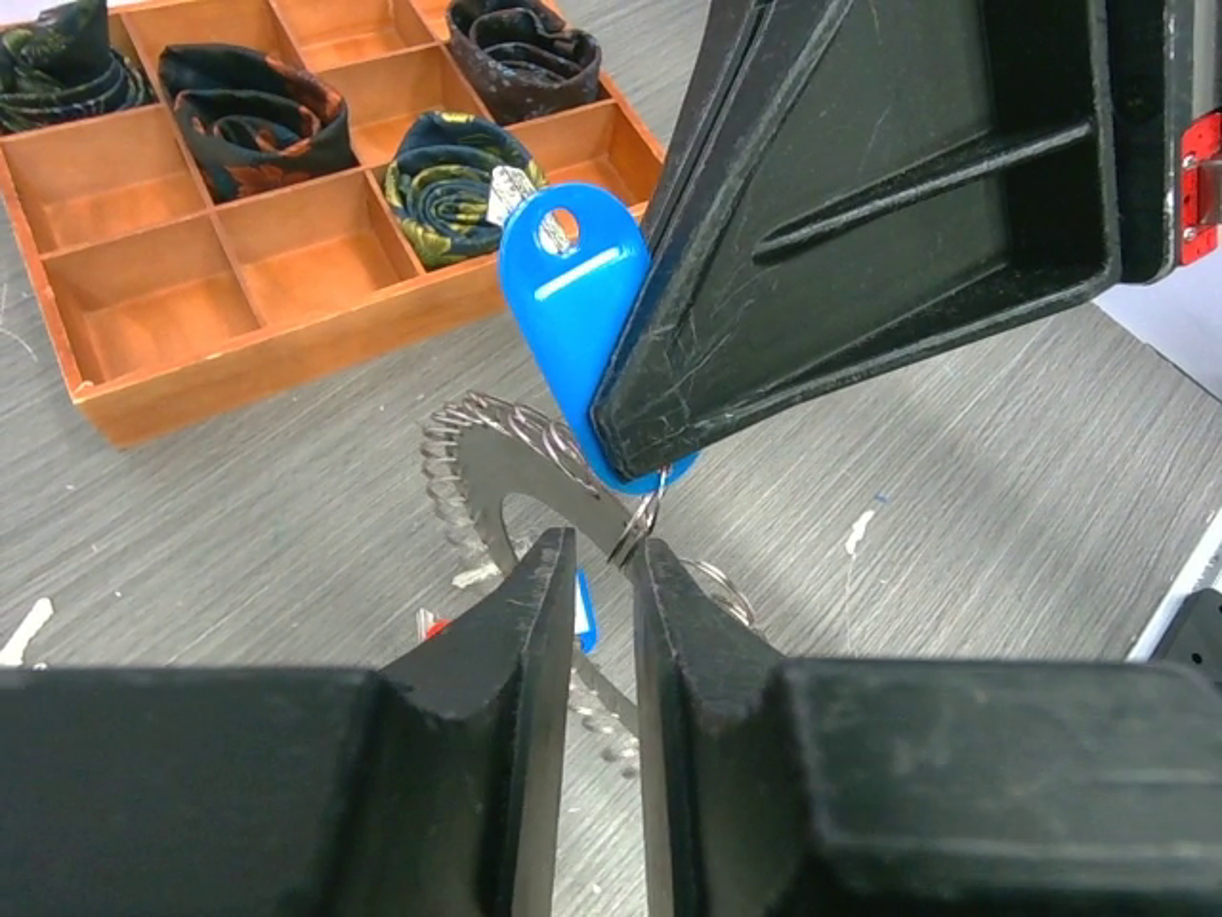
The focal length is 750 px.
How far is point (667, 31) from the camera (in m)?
0.592
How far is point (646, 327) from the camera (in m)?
0.103
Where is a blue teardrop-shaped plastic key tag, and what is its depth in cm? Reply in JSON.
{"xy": [569, 297], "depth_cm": 10.3}
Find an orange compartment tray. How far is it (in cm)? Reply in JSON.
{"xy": [188, 306], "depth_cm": 41.4}
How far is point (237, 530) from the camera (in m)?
0.369
